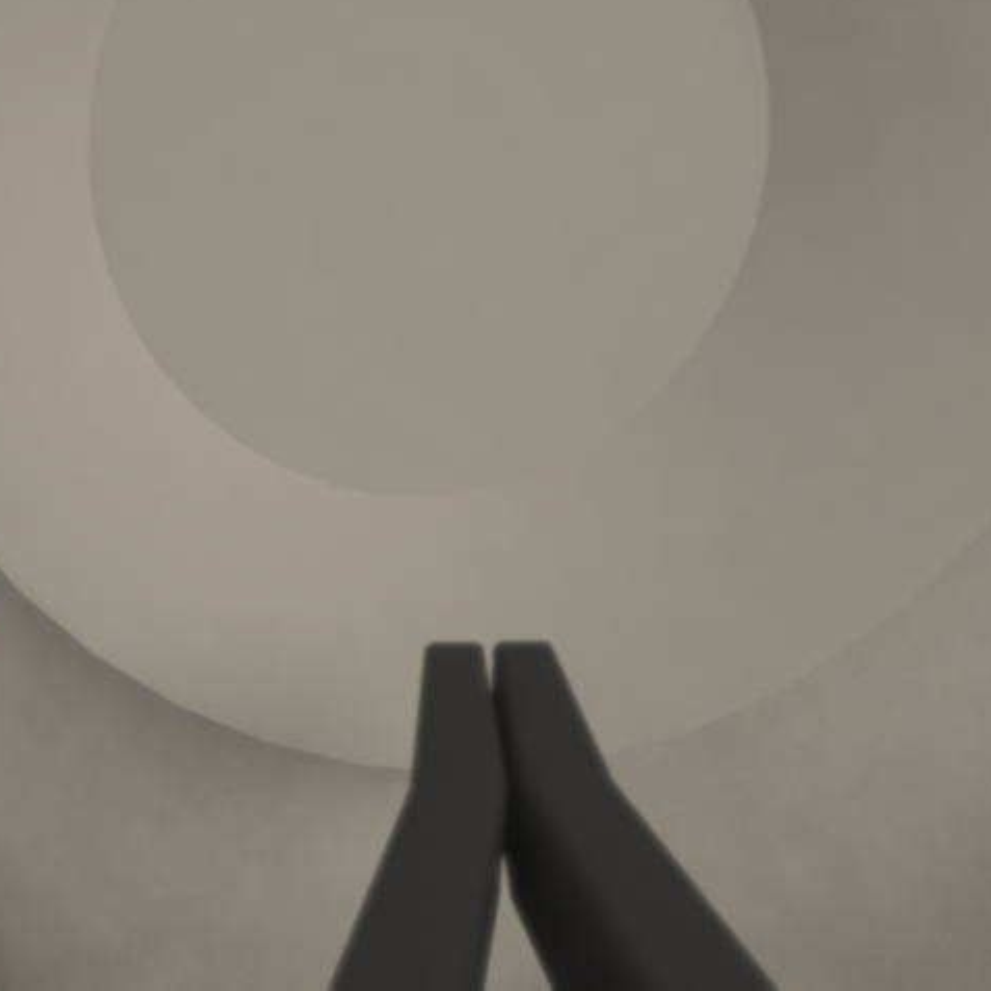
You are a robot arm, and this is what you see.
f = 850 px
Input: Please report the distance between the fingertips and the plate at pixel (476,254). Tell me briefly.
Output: Looks like 6.4 cm.
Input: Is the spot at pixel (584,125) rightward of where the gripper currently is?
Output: yep
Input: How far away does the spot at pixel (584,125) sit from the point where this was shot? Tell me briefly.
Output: 11.6 cm or so.
